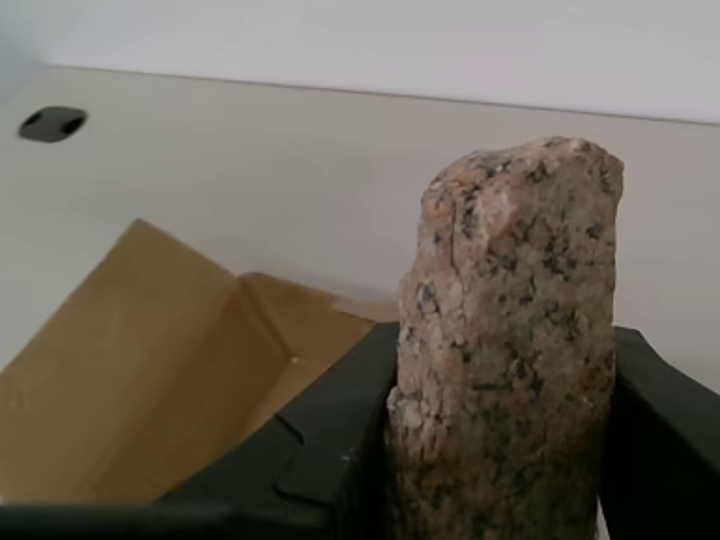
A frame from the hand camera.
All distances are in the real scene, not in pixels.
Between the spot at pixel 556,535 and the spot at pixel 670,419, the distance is 2.1 cm.
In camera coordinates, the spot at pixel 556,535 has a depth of 8.4 cm.
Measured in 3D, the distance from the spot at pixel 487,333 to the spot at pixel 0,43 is 106.3 cm.
